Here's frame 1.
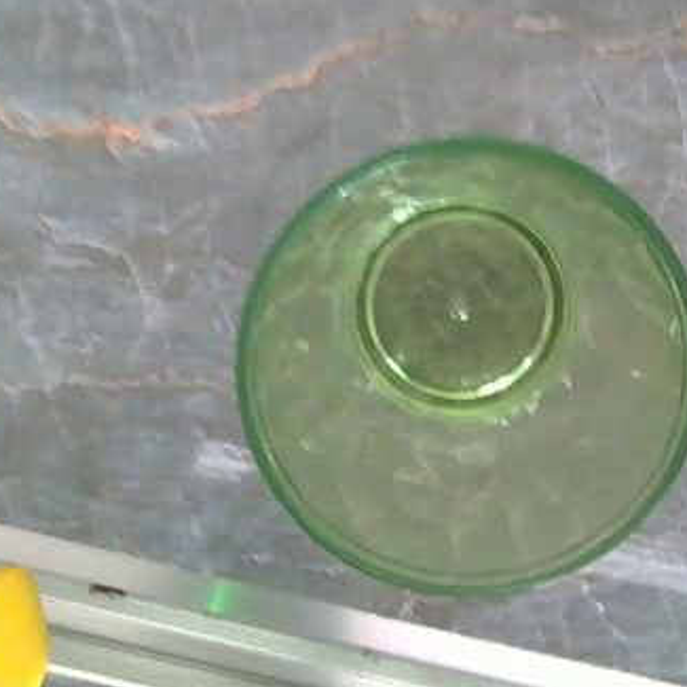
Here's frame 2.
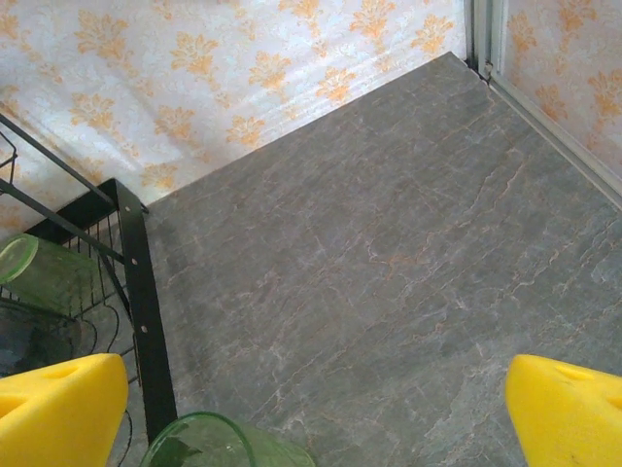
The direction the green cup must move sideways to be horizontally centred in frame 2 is right.
